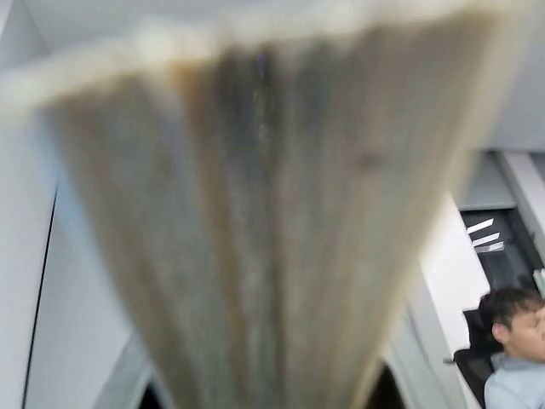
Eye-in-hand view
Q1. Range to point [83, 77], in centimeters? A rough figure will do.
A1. Somewhere near 4 centimeters.

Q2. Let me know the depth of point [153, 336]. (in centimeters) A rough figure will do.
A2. It's 6 centimeters away.

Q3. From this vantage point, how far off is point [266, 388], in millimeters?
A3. It's 61 millimeters away.

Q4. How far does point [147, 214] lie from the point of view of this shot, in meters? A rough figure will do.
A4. Maybe 0.05 meters.

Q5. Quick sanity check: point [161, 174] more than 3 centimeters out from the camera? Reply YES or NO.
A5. YES

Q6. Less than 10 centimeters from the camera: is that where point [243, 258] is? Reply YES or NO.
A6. YES

